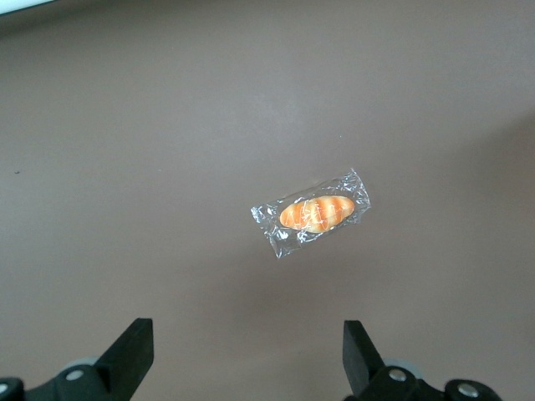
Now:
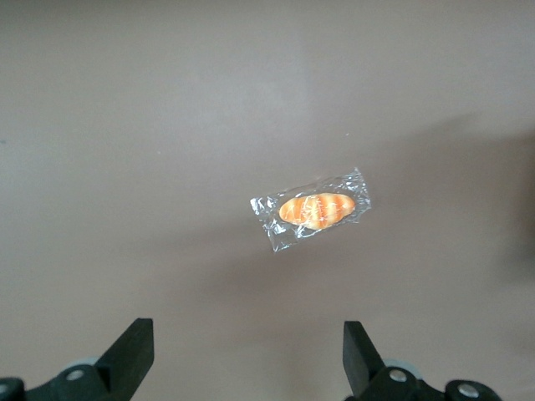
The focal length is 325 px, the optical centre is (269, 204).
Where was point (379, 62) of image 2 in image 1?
[365, 63]
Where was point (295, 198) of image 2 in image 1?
[294, 203]
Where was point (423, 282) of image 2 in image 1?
[434, 280]
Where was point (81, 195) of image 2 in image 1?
[90, 215]
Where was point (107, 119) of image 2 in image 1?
[110, 142]
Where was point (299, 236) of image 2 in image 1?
[302, 240]
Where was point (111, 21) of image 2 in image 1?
[108, 52]
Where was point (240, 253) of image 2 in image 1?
[244, 262]
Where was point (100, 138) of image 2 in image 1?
[105, 160]
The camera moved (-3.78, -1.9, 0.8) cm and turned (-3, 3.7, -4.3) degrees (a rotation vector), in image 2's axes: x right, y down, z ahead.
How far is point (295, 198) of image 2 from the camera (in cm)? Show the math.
Match in image 1: (294, 203)
Lens distortion: small
With the camera's turn undone = (294, 203) rotated by (3, -3.7, 4.3) degrees = (274, 187)
Shift in x = 274 - 295 = -21 px
Pixels from centre = 274 - 269 = 5 px
Depth = (focal length × move right - pixels from centre × move ahead) / shift = (325 × (-3.78) - 5 × 0.8) / (-21) = (-1228.5 - 4) / (-21) = -1232.5 / (-21) = 58.7 cm
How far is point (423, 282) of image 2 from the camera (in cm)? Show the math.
Match in image 1: (434, 280)
Lens distortion: small
With the camera's turn undone = (434, 280) rotated by (3, -3.7, 4.3) degrees = (402, 271)
Shift in x = 402 - 423 = -21 px
Pixels from centre = 402 - 269 = 133 px
Depth = (focal length × move right - pixels from centre × move ahead) / shift = (325 × (-3.78) - 133 × 0.8) / (-21) = (-1228.5 - 106.4) / (-21) = -1334.9 / (-21) = 63.6 cm
